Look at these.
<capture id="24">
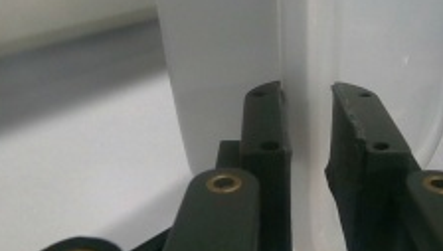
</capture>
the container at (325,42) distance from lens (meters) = 0.108
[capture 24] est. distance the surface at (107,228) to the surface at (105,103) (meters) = 0.078
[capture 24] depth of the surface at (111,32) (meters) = 0.301
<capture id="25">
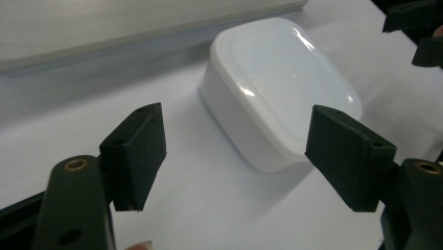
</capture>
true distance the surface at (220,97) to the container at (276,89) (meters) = 0.046
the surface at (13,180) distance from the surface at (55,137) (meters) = 0.036
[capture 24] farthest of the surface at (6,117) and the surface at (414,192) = surface at (6,117)
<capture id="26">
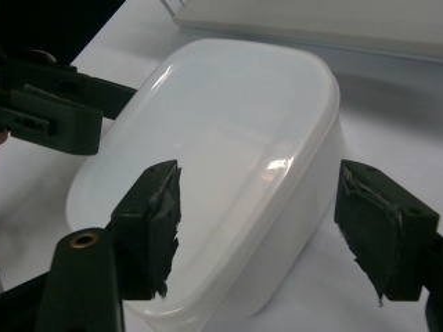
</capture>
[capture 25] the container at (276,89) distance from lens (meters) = 0.175
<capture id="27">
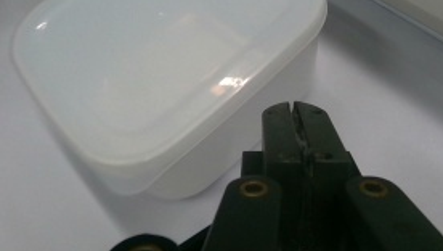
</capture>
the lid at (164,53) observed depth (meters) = 0.147
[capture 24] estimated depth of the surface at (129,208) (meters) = 0.237
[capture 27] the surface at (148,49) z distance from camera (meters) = 0.150
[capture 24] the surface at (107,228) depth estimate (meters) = 0.227
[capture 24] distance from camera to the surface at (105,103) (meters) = 0.269
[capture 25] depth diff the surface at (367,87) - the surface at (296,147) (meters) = 0.178
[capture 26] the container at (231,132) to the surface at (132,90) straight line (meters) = 0.102
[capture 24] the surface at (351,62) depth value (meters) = 0.144
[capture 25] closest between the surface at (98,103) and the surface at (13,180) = surface at (13,180)
